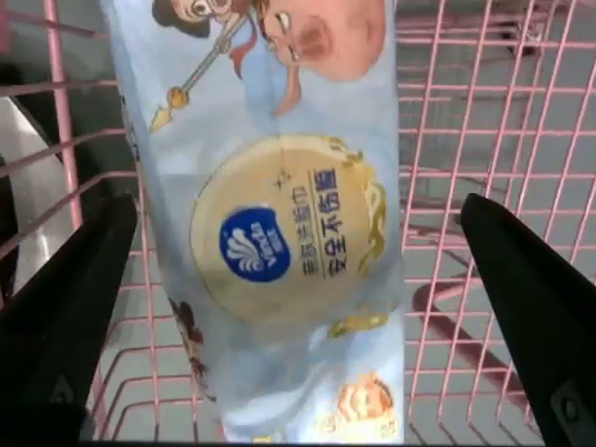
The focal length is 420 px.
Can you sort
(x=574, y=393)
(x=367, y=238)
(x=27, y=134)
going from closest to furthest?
(x=574, y=393) < (x=367, y=238) < (x=27, y=134)

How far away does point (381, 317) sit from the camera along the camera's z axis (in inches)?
5.76

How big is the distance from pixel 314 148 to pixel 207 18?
0.045 meters

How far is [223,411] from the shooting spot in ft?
0.459

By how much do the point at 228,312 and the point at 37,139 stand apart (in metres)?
0.547

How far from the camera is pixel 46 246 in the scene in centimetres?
58.9

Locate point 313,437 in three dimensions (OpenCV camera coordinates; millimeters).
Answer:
(5, 77, 151)

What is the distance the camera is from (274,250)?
12.4 centimetres

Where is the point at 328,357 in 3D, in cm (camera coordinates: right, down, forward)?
(1.0, 4.6, 14.4)

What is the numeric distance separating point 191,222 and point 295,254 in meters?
0.032

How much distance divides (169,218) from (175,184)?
0.010m

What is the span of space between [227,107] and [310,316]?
70 millimetres

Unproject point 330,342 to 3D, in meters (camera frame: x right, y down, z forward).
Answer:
(0.011, 0.040, 0.142)

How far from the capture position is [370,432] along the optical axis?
0.161 m

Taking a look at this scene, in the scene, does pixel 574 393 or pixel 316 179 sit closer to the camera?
pixel 574 393

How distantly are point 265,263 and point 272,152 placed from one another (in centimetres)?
3.3

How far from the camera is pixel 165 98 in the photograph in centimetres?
11.0

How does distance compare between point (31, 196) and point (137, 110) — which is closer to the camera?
point (137, 110)

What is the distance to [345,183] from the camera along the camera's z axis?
126mm

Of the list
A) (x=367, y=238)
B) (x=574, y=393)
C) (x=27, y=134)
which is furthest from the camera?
(x=27, y=134)

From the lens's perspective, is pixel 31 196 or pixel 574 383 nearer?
pixel 574 383

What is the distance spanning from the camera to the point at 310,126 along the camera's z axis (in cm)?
11.9

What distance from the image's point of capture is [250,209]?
11.9 centimetres
